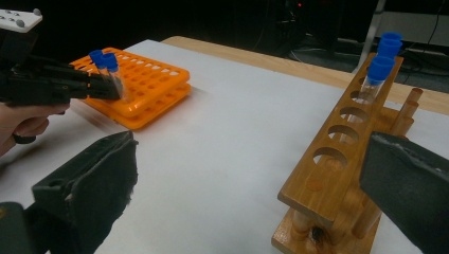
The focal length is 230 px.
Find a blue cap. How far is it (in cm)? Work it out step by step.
Position in the image: (382, 64)
Endpoints: (374, 80), (385, 57)
Size in the image = sqrt((385 - 374)^2 + (80 - 57)^2) = 25 px
True size: about 2.0 cm
Depth = focal length * true size / size in the image = 230 * 2.0 / 25 = 18.4 cm
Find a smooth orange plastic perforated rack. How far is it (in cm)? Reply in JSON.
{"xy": [158, 87], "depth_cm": 33.7}
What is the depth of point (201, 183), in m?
0.260
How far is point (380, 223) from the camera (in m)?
0.210
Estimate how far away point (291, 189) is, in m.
0.147
